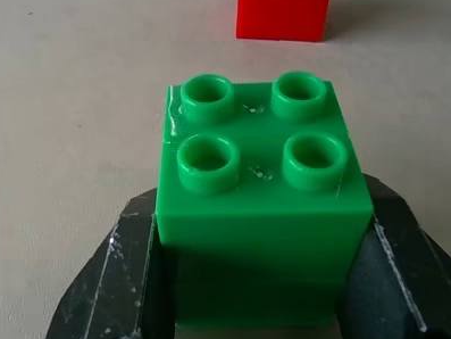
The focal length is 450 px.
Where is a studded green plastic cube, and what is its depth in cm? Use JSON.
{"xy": [264, 201], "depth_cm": 6.8}
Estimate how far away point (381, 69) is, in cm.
14.6
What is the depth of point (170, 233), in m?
0.071
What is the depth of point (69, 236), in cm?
10.2
